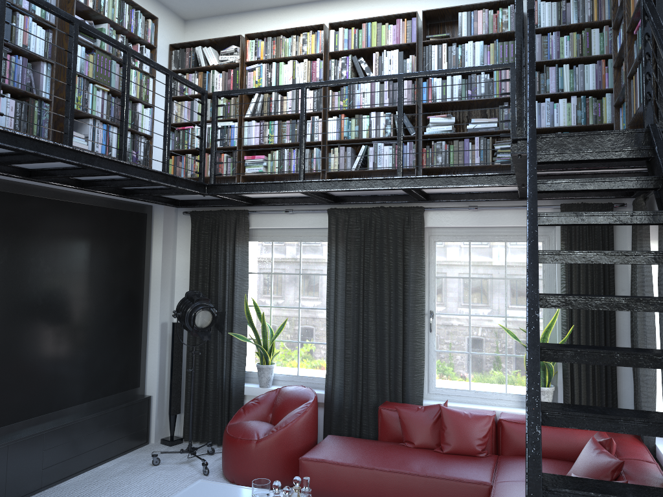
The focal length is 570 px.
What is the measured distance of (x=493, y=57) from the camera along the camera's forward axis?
497 cm

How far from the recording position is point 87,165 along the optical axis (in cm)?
369

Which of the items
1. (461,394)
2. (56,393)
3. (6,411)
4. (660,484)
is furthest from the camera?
(461,394)

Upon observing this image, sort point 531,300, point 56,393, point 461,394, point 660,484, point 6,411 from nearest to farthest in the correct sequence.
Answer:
point 531,300, point 660,484, point 6,411, point 56,393, point 461,394

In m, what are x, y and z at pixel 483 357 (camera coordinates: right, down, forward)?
(1.38, 1.20, 5.20)

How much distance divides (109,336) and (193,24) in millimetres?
3452

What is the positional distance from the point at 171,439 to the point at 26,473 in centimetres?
157

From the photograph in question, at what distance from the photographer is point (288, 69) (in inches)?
221

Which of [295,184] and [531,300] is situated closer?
[531,300]

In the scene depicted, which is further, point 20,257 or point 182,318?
point 182,318

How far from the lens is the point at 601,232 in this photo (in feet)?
15.5

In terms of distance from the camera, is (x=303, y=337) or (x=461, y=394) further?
(x=303, y=337)

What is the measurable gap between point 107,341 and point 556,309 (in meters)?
4.09

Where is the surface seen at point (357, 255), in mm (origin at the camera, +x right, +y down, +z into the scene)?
(242, 289, 5440)

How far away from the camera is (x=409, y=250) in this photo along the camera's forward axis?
17.3 ft

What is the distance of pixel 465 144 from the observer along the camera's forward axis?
500cm

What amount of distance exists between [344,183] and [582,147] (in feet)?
6.75

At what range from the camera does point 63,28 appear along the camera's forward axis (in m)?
4.48

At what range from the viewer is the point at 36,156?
3.39 m

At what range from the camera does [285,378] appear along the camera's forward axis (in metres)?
5.80

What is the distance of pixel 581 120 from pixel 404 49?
1.71 m

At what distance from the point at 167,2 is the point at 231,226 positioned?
7.98 ft

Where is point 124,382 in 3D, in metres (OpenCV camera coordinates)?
(-2.01, 1.53, 5.58)
